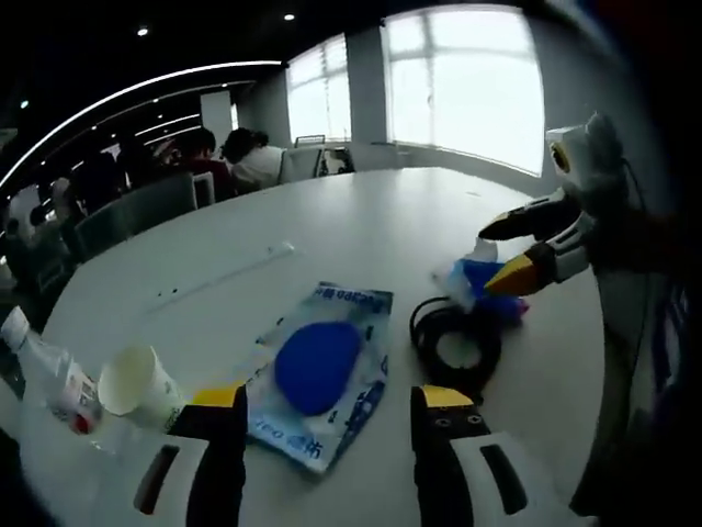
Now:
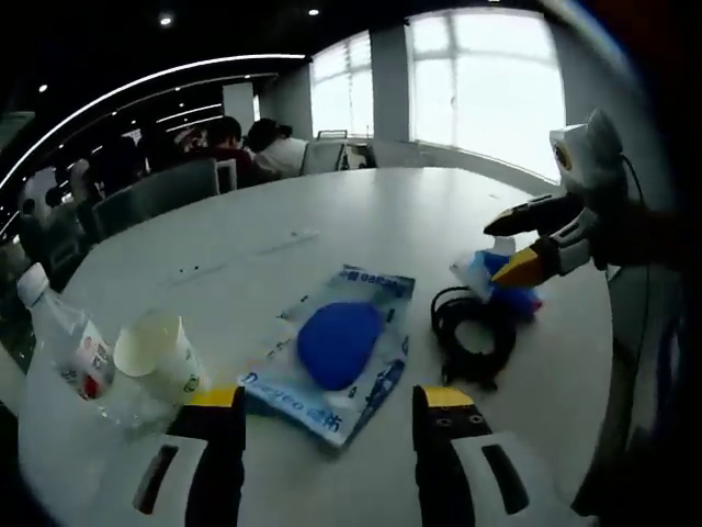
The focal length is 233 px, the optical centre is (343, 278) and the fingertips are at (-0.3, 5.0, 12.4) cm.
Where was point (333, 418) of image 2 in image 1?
[314, 445]
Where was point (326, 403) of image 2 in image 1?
[306, 430]
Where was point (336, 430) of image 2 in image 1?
[317, 457]
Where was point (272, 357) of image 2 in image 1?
[251, 384]
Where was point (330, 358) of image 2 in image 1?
[309, 382]
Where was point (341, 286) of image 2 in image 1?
[317, 305]
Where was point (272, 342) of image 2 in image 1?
[251, 368]
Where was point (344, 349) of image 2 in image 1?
[323, 372]
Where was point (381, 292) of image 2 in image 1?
[357, 309]
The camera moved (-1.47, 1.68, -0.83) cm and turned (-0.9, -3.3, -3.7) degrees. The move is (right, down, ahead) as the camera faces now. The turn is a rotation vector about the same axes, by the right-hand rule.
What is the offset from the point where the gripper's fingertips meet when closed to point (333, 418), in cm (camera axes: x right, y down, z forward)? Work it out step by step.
Match in image 1: (314, 445)
Lens distortion: too large to triangulate
Estimated depth ≈ 16.0 cm
Right of the camera ≈ -0.8 cm
Down from the camera ≈ 11.1 cm
From the fingertips = (right, down, depth) − fingertips = (-0.8, 11.1, 16.0) − (-0.3, 5.0, 12.4) = (-0.5, 6.1, 3.6) cm
Between the fingers? no
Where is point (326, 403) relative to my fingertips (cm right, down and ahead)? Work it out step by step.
Match in image 1: (306, 430)
Lens distortion: too large to triangulate
Estimated depth ≈ 17.1 cm
Right of the camera ≈ -1.4 cm
Down from the camera ≈ 10.2 cm
From the fingertips = (right, down, depth) − fingertips = (-1.4, 10.2, 17.1) − (-0.3, 5.0, 12.4) = (-1.1, 5.2, 4.7) cm
Between the fingers? no
